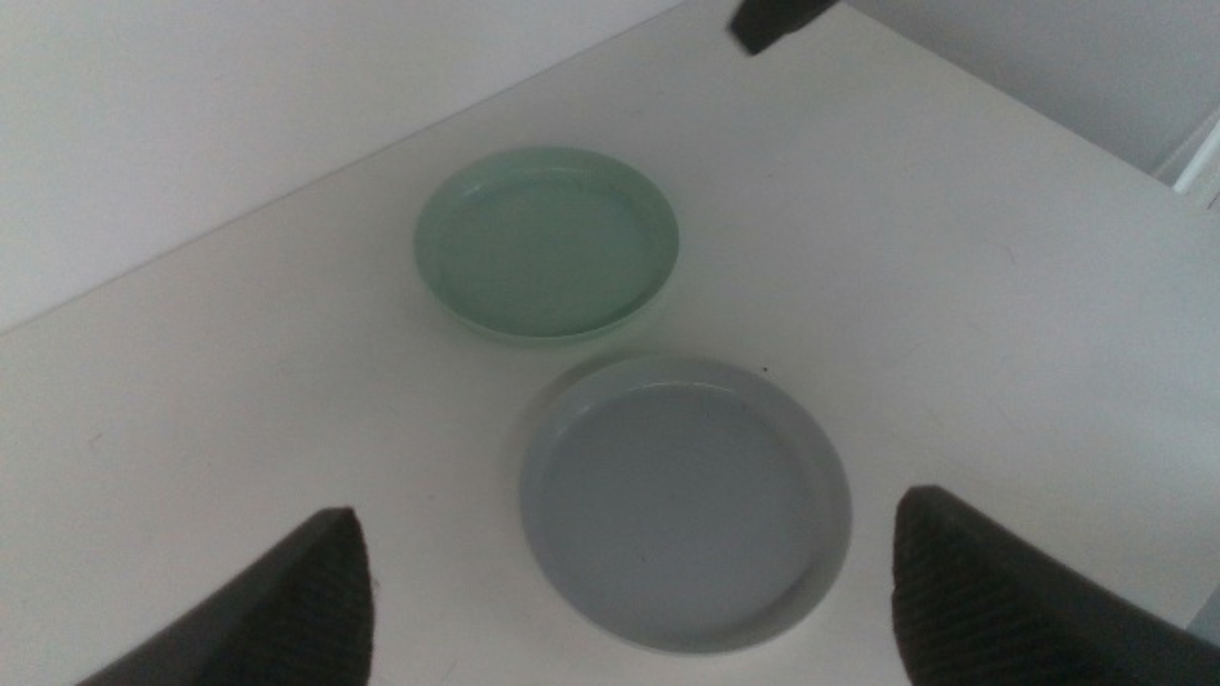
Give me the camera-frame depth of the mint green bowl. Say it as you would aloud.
six hundred seventy-six millimetres
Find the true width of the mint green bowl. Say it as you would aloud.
one hundred ninety-one millimetres
